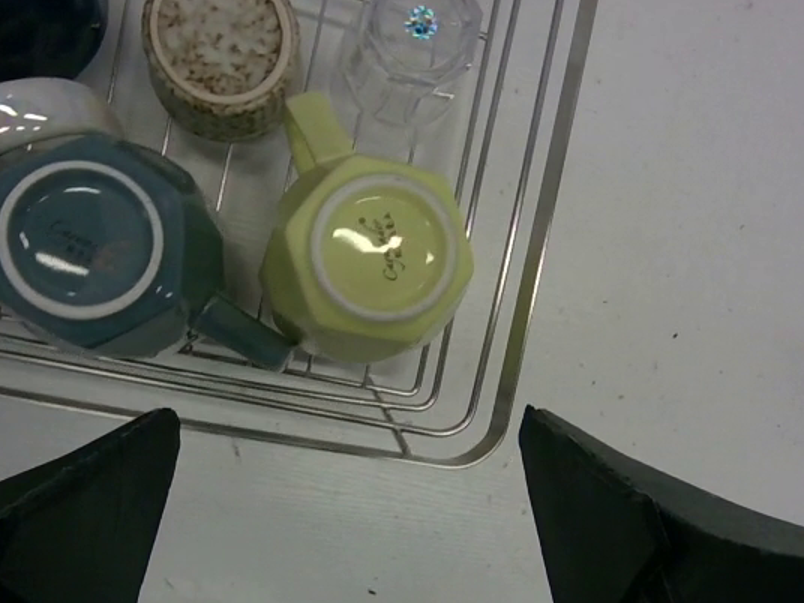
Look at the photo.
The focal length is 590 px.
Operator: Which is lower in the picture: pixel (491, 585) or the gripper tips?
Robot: Pixel (491, 585) is lower in the picture.
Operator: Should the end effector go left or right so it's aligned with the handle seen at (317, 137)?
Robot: I'd say left.
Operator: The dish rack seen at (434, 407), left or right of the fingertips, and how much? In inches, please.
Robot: From here, 1.7 inches to the right.
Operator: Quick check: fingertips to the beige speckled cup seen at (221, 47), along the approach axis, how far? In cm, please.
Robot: Something like 17.7 centimeters.
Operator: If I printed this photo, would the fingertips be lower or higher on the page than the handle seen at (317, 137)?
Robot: The fingertips are lower in the photo.
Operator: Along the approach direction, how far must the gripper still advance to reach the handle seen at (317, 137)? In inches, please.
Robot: Still 5.0 inches.
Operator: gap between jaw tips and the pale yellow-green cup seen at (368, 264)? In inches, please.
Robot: My estimate: 2.6 inches.
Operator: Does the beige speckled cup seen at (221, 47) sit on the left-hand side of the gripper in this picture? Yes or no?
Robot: yes
